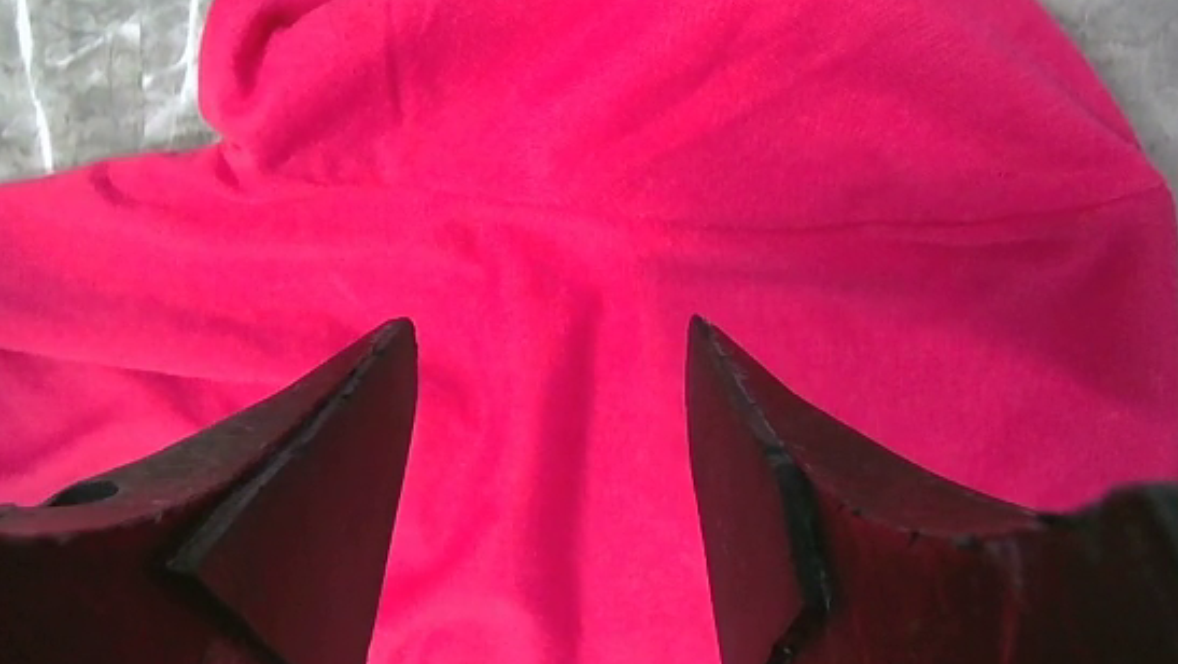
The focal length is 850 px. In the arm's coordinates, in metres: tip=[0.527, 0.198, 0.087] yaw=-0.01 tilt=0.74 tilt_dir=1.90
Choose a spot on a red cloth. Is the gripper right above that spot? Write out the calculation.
Red cloth: at (739, 87)
Going straight down, the gripper lands at: (628, 270)
Error right in the image ≈ 0.026 m
Error up in the image ≈ 0.043 m
Image right, in the arm's axes = (cos(yaw), sin(yaw)) = (cos(-0.01), sin(-0.01)) = (1.000, -0.010)
Image up, in the arm's axes = (-sin(yaw), cos(yaw)) = (0.010, 1.000)
Move = error right · image right + error up · image up = 0.026 · (1.000, -0.010) + 0.043 · (0.010, 1.000) = (0.026, 0.043) m
Target = tip + move = (0.527, 0.198) + (0.026, 0.043) = (0.553, 0.241) m
Distance to move = √(0.026² + 0.043²) = 0.050 m
Lined up (within 0.02 m)? 0.050 ≥ 0.02, so no
